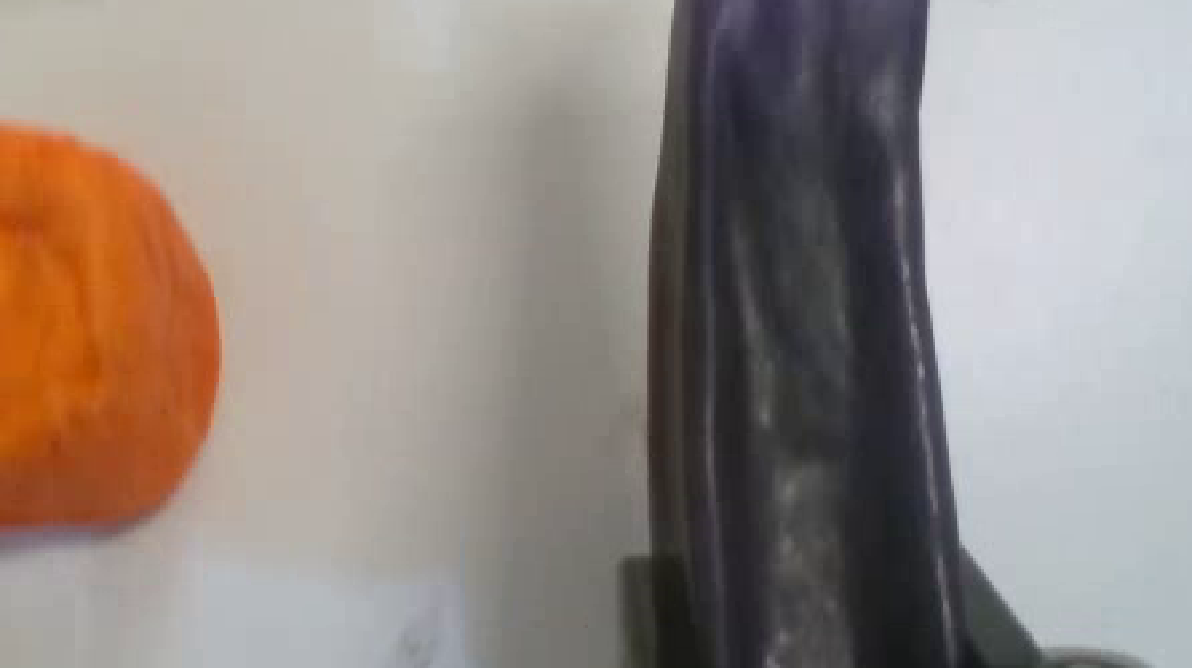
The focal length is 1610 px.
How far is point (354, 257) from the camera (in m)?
0.284
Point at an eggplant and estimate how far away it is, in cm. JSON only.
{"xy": [803, 490], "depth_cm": 16.2}
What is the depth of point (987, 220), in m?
0.289
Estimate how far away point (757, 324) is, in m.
0.166
